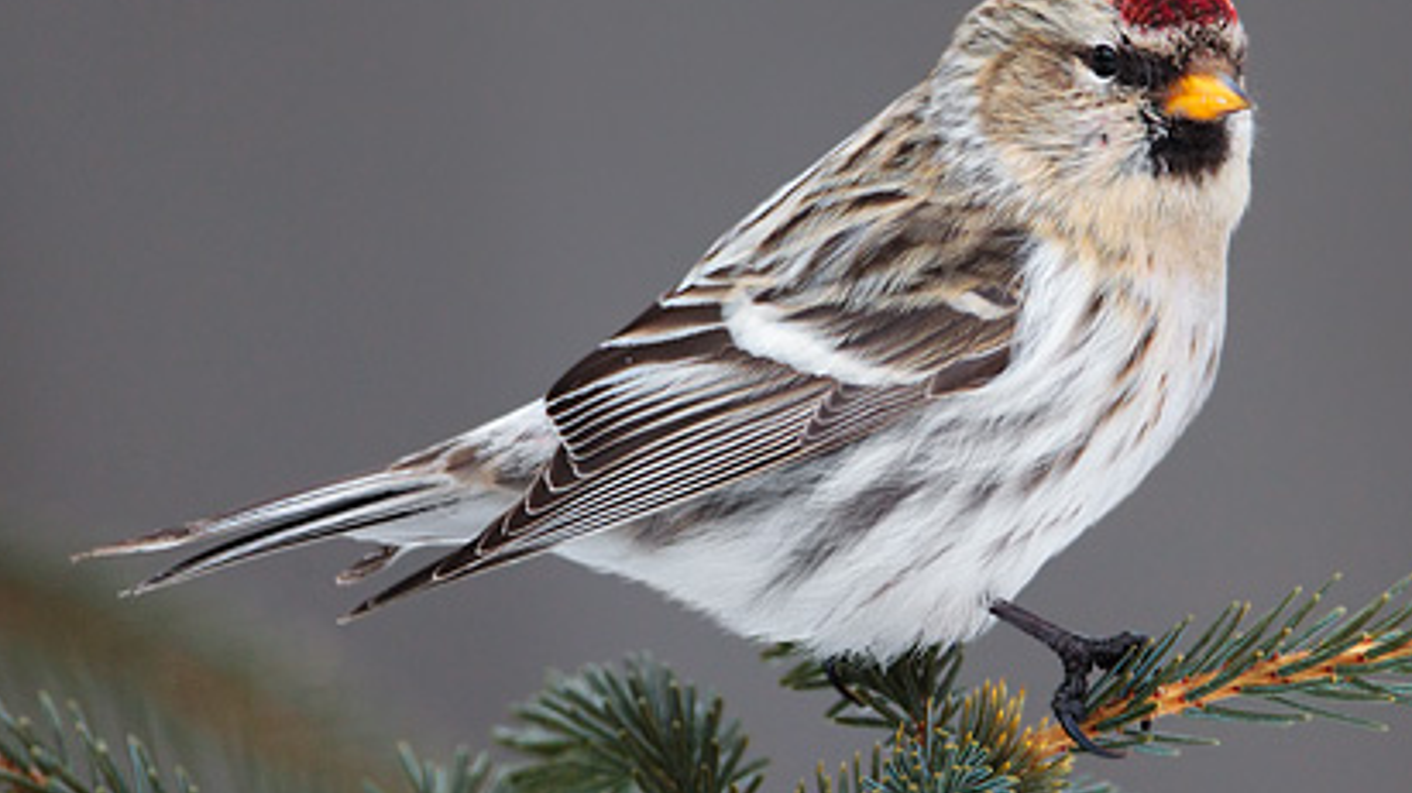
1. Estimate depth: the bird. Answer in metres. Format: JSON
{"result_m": 0.323}
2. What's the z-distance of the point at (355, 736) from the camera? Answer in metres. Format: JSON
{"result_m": 0.313}
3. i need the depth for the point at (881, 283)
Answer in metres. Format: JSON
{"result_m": 0.329}
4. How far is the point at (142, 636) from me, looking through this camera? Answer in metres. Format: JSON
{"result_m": 0.312}
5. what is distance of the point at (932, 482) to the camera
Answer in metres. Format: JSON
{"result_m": 0.318}
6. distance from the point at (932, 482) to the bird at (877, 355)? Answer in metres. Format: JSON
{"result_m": 0.015}
